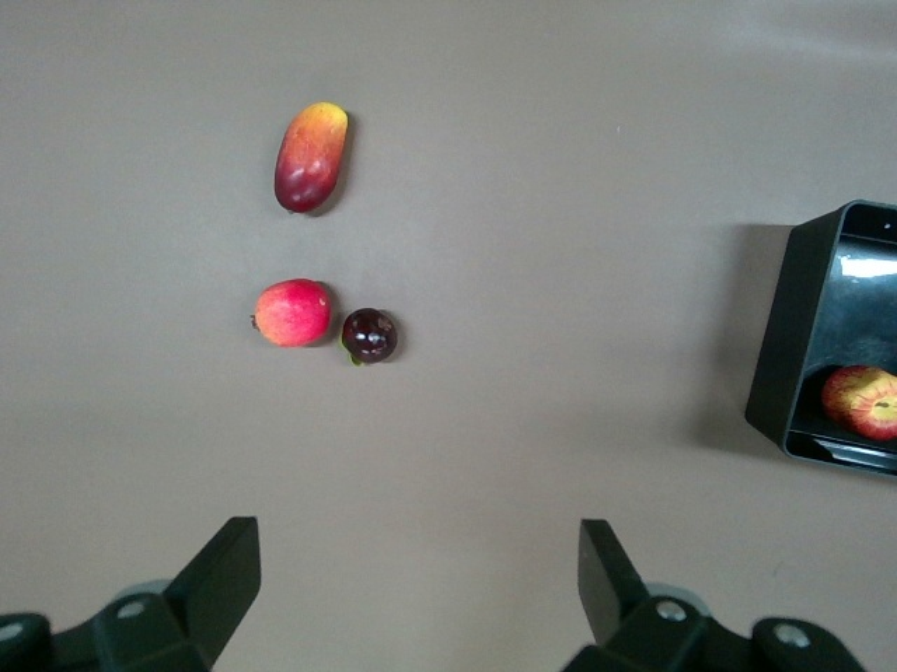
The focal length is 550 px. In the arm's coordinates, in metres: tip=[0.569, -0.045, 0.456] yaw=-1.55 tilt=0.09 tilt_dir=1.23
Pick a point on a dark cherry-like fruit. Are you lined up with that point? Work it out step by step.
Dark cherry-like fruit: pixel (369, 329)
Going straight down, the gripper lands at: (478, 373)
Offset right in the image ≈ -0.113 m
Offset up in the image ≈ 0.053 m
Image right, in the arm's axes = (cos(yaw), sin(yaw)) = (cos(-1.55), sin(-1.55)) = (0.021, -1.000)
Image up, in the arm's axes = (-sin(yaw), cos(yaw)) = (1.000, 0.021)
Move = offset right × image right + offset up × image up = -0.113 × (0.021, -1.000) + 0.053 × (1.000, 0.021) = (0.051, 0.114) m
Target = tip + move = (0.569, -0.045) + (0.051, 0.114) = (0.620, 0.069) m
Length of the move = √(0.051² + 0.114²) = 0.125 m
Lined up (within 0.02 m)? 0.125 ≥ 0.02, so no
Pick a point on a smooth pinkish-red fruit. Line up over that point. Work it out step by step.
Smooth pinkish-red fruit: pixel (290, 318)
Going straight down, the gripper lands at: (478, 373)
Offset right in the image ≈ -0.192 m
Offset up in the image ≈ 0.068 m
Image right, in the arm's axes = (cos(yaw), sin(yaw)) = (cos(-1.55), sin(-1.55)) = (0.021, -1.000)
Image up, in the arm's axes = (-sin(yaw), cos(yaw)) = (1.000, 0.021)
Move = offset right × image right + offset up × image up = -0.192 × (0.021, -1.000) + 0.068 × (1.000, 0.021) = (0.064, 0.193) m
Target = tip + move = (0.569, -0.045) + (0.064, 0.193) = (0.633, 0.148) m
Length of the move = √(0.064² + 0.193²) = 0.203 m
Lined up already (within 0.02 m)? 0.203 ≥ 0.02, so no
